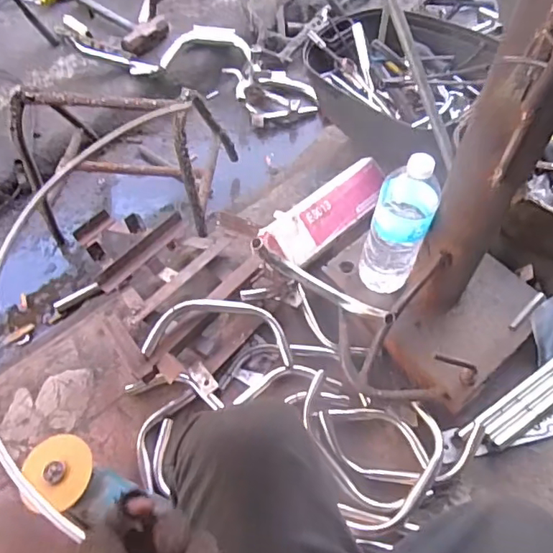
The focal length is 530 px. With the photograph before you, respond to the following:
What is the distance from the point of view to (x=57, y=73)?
137.5 cm

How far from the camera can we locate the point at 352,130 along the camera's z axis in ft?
3.62

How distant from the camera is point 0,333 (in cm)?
107.6

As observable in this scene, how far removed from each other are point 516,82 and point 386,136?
0.55 metres

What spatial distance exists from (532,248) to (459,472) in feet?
1.33

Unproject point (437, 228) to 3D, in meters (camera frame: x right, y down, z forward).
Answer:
(0.218, -0.065, 0.722)

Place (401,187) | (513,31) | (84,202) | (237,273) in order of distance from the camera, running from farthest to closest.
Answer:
(84,202) > (237,273) > (401,187) > (513,31)

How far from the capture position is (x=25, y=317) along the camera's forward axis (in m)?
1.06

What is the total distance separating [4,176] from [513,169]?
3.439 ft

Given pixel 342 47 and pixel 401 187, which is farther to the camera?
pixel 342 47

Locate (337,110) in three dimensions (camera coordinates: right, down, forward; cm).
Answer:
(12.5, -34.3, 109.2)

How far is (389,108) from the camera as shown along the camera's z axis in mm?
1091

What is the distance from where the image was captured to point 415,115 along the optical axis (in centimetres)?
107.9

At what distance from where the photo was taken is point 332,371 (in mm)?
870

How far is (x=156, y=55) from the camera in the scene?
55.61 inches

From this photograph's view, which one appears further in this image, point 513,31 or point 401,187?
point 401,187

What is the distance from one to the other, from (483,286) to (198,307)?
0.46 metres

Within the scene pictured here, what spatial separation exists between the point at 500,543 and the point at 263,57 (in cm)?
124.2

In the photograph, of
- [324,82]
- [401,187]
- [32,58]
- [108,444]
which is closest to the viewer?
[401,187]

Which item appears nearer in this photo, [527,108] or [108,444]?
[527,108]

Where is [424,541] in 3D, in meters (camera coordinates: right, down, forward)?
(0.158, 0.281, 0.579)

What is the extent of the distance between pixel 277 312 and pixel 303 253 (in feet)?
0.35

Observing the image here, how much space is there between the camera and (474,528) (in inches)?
24.10
